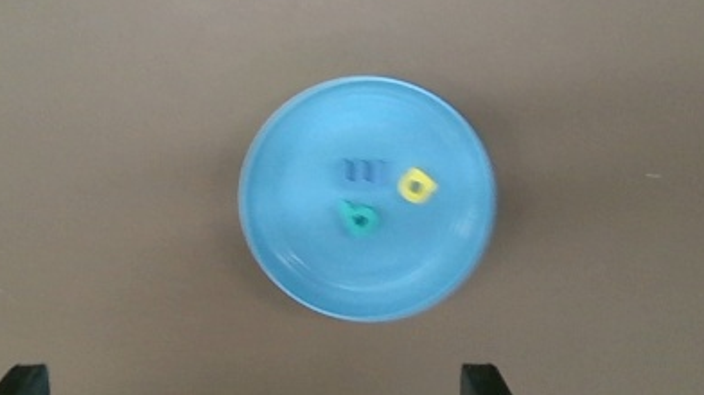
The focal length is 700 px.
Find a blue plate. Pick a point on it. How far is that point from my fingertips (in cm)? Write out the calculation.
Where the fingertips would meet: at (258, 380), depth ~ 16.4 cm
Blue plate: at (365, 176), depth ~ 56.1 cm
Ahead = object depth - fingertip depth = 56.1 - 16.4 = 39.7 cm
Right of the fingertips ~ 6.1 cm
Down from the fingertips ~ -1.4 cm
Straight-line distance = sqrt(ahead**2 + right**2 + down**2) = sqrt(39.7**2 + 6.1**2 + (-1.4)**2) = 40.2 cm
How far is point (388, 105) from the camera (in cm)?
54.9
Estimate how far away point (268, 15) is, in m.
0.551
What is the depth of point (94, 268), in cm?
58.7
